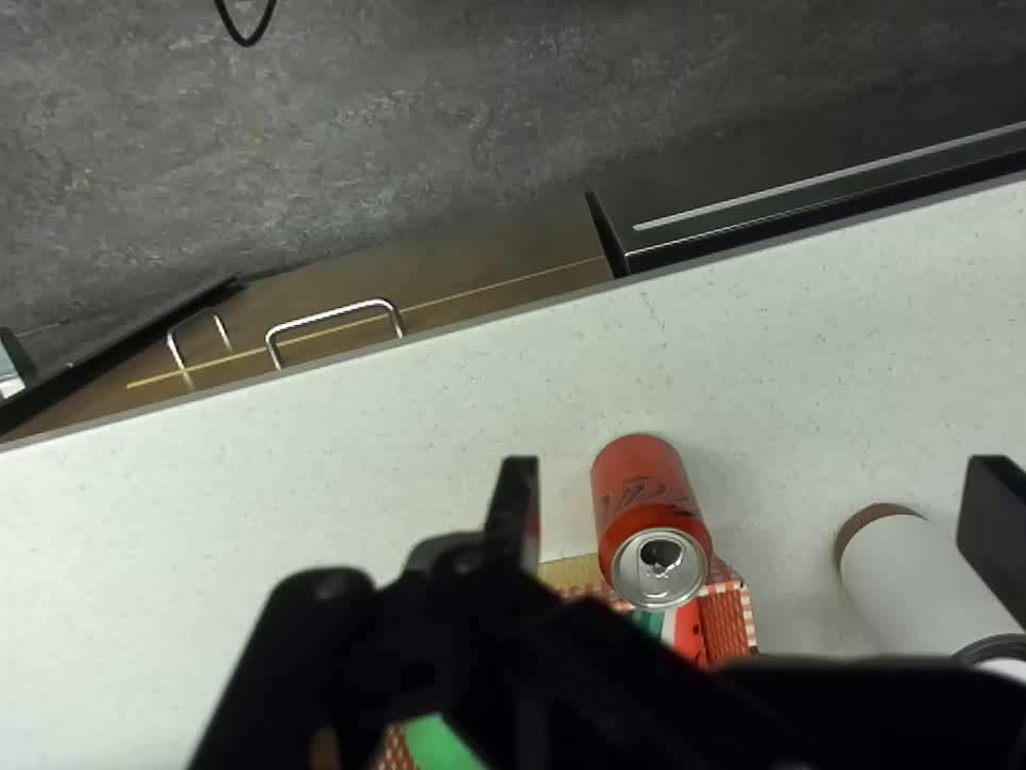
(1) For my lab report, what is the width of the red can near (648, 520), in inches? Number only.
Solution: 2.3
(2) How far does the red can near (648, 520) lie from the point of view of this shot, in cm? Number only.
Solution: 44.2
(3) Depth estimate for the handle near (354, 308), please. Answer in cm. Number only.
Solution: 66.0
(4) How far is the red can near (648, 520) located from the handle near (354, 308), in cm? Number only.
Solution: 34.7
